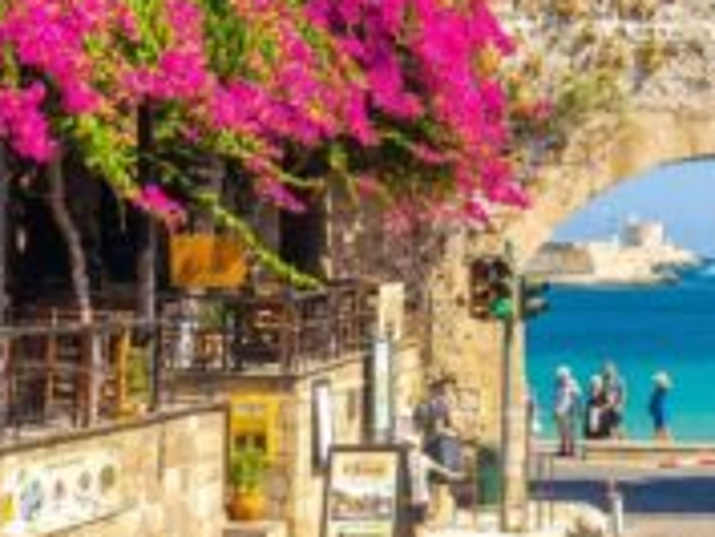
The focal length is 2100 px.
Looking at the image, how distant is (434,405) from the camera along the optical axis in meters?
24.5

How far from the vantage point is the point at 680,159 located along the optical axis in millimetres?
25190

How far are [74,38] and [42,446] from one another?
261 cm

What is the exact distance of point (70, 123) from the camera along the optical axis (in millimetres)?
12470

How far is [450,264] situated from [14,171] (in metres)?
8.45

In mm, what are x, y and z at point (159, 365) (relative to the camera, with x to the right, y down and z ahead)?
(-1456, 710, 15636)

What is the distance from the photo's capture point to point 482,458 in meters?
24.4

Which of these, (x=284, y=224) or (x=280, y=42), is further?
(x=284, y=224)

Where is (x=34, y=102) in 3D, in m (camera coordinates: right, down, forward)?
(-1.80, -0.93, 11.78)

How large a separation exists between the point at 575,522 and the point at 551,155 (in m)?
4.51

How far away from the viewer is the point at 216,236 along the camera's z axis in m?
19.6

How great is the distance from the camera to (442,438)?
78.6ft

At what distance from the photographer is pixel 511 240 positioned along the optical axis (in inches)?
988

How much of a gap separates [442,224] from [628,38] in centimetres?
318

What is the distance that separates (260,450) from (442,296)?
26.5 ft

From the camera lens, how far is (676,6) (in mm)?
25056

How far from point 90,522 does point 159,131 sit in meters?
3.02

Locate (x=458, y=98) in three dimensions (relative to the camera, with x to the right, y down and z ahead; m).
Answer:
(1.00, -1.67, 20.60)

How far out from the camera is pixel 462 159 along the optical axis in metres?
21.8
